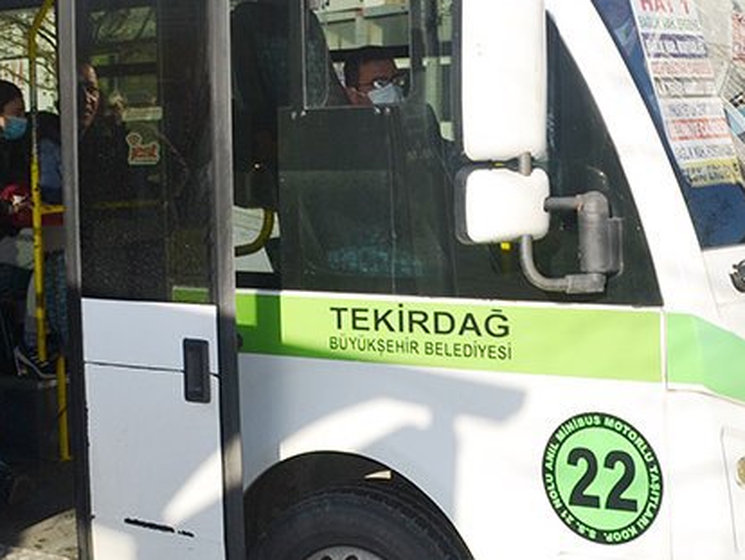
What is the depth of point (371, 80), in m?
4.066
